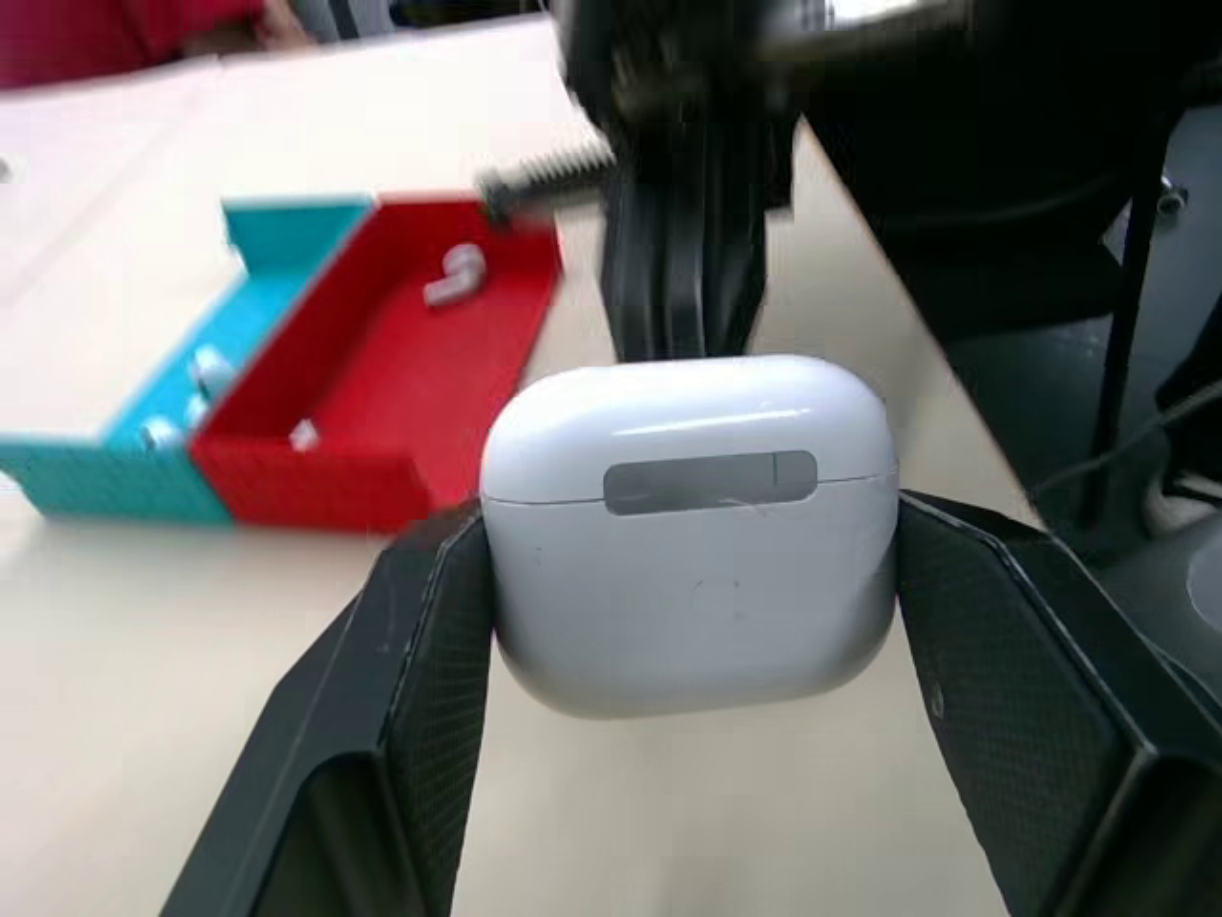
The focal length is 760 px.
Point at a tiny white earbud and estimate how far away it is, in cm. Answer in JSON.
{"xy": [464, 266], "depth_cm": 35.5}
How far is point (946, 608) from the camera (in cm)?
8.1
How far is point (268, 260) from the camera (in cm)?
39.8
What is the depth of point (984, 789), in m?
0.072
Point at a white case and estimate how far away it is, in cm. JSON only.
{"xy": [690, 516], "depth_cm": 8.7}
